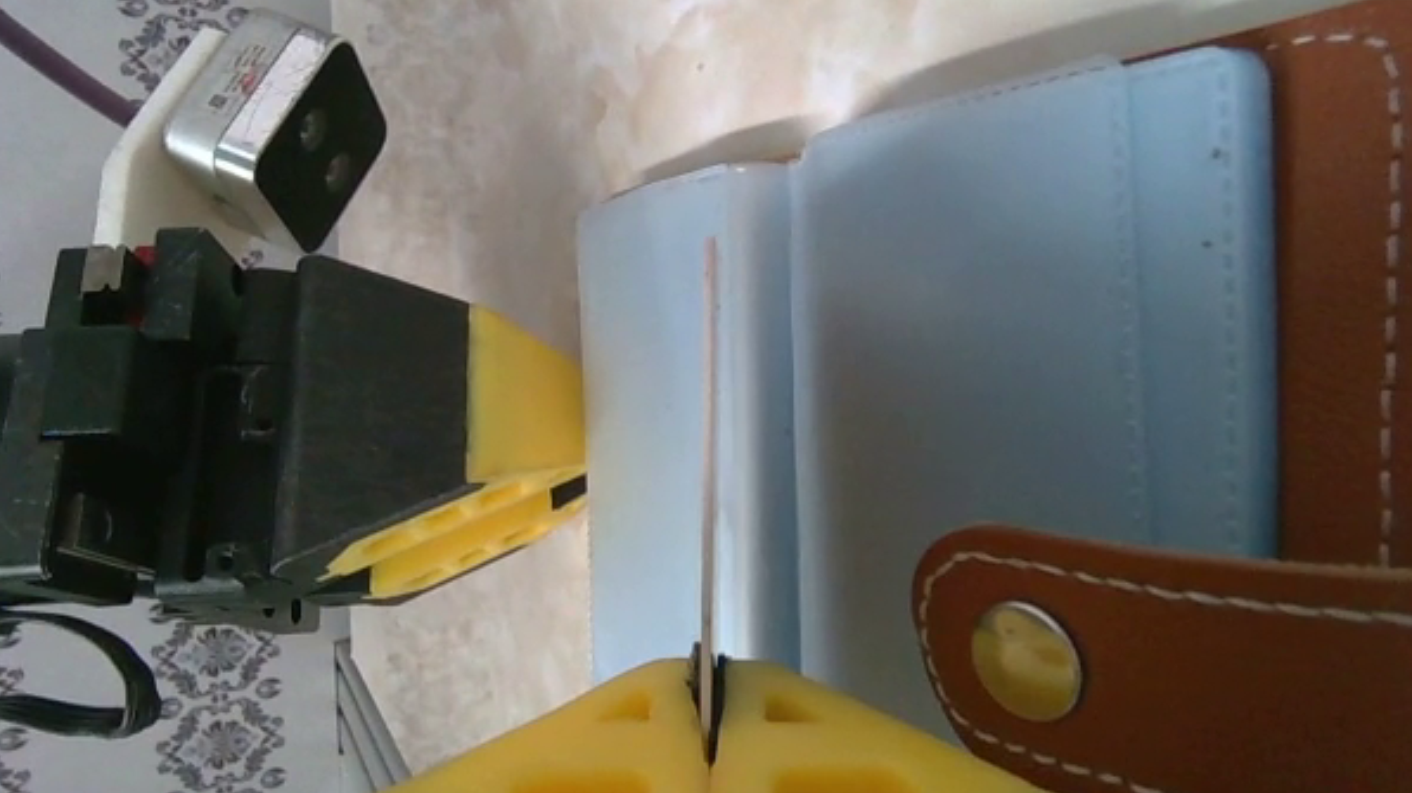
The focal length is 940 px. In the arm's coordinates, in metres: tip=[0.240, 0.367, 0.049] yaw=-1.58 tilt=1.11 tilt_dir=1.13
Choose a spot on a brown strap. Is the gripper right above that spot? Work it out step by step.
Brown strap: pixel (1268, 711)
Where the gripper would land: (914, 662)
Error right in the picture ≈ 0.042 m
Error up in the picture ≈ 0.012 m, ignoring height (the point only appears below the landing spot because of the viewpoint)
Picture right, in the arm's axes = (cos(yaw), sin(yaw)) = (cos(-1.58), sin(-1.58)) = (-0.009, -1.000)
Picture up, in the arm's axes = (-sin(yaw), cos(yaw)) = (1.000, -0.009)
Move = error right · picture right + error up · picture up = 0.042 · (-0.009, -1.000) + 0.012 · (1.000, -0.009) = (0.012, -0.042) m
Target = tip + move = (0.240, 0.367) + (0.012, -0.042) = (0.252, 0.325) m
Length of the move = √(0.012² + (-0.042)²) = 0.044 m
Lined up (within 0.02 m)? 0.044 ≥ 0.02, so no
